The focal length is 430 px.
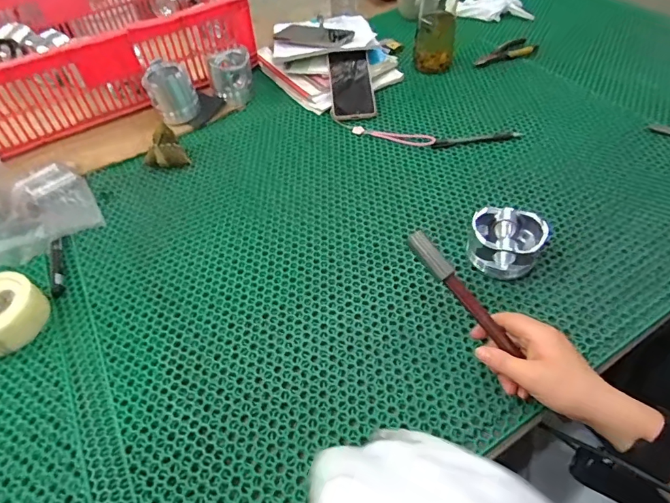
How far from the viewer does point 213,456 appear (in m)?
0.426

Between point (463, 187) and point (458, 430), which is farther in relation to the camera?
point (463, 187)

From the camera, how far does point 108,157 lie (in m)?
0.754

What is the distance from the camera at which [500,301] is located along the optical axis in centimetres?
52.0

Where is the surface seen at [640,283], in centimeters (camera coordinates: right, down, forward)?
(37.1, 3.9, 52.2)

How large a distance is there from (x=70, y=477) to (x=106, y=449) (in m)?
0.038

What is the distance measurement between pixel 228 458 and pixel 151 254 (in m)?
0.312

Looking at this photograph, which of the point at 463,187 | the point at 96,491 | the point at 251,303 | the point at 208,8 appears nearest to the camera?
the point at 96,491

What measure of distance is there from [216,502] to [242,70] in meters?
0.713

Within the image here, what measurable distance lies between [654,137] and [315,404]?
2.204 ft

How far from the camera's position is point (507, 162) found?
681mm

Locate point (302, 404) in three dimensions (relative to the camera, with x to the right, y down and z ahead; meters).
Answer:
(-0.034, 0.162, 0.454)

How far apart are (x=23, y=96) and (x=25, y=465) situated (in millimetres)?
601

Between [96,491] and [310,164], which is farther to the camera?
[310,164]

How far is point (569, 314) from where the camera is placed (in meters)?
0.502

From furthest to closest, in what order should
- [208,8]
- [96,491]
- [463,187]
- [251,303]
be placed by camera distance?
[208,8] → [463,187] → [251,303] → [96,491]

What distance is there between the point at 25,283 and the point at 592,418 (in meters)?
0.652

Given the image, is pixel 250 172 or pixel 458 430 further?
pixel 250 172

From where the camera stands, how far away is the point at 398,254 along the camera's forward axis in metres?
0.574

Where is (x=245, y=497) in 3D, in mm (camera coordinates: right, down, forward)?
(-83, 230, 402)

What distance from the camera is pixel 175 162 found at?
719 millimetres

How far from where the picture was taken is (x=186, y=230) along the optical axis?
0.634 metres

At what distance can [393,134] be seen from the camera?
73.5cm
